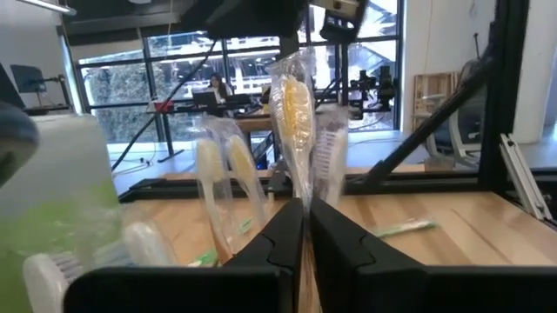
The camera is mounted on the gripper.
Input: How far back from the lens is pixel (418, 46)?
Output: Roughly 388.3 cm.
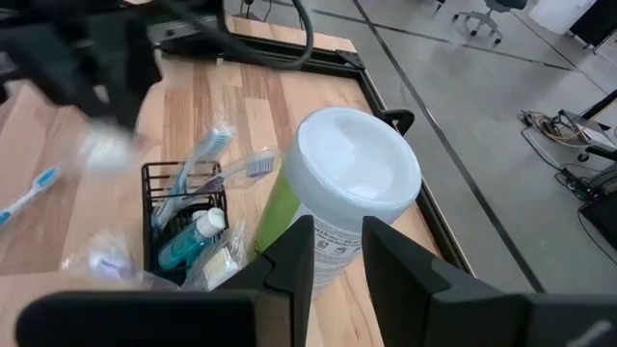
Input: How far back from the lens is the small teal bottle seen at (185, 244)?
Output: Roughly 31.1 cm.
